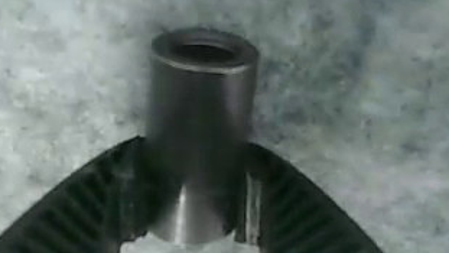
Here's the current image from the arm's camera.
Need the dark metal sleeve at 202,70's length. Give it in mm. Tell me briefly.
Estimated 39 mm.
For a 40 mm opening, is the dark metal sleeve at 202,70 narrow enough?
Yes
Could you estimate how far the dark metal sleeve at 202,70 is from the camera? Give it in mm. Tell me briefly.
About 102 mm.
